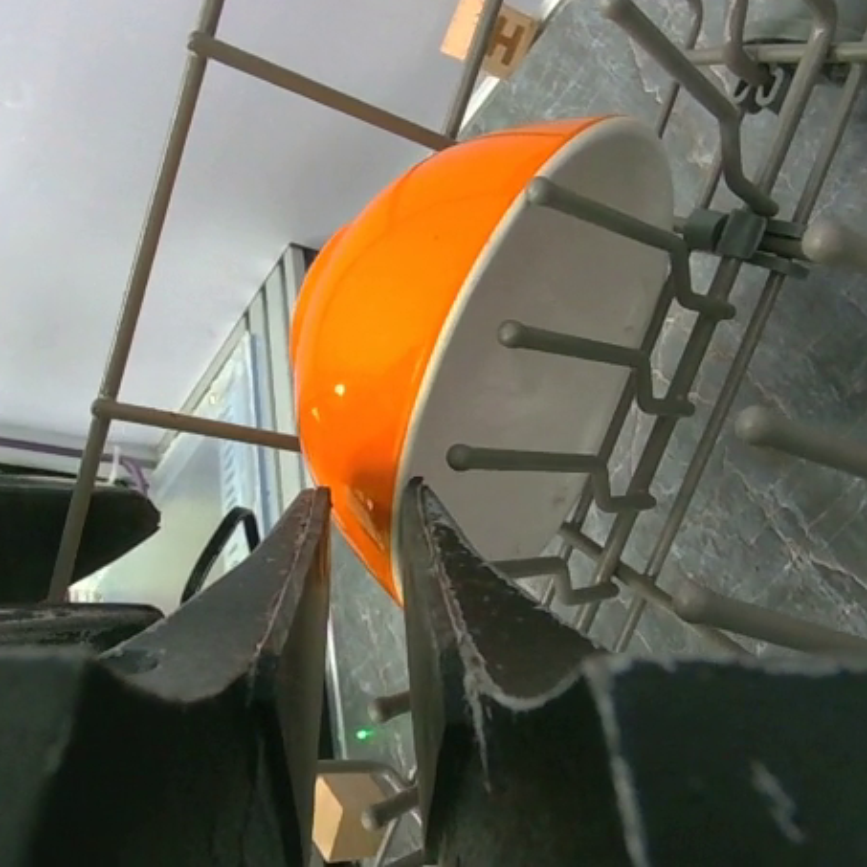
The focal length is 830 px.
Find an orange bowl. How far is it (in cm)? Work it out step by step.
Pixel: (452, 259)
Opposite edges: (368, 565), (552, 123)
Apparent size = √((552 − 368)² + (565 − 123)²) = 479 px
Actual size ≈ 8.9 cm
Depth = focal length × actual size / apparent size = 830 × 8.9 / 479 = 15.4 cm
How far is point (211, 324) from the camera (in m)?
0.626
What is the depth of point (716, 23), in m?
0.270
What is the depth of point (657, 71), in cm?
29.1
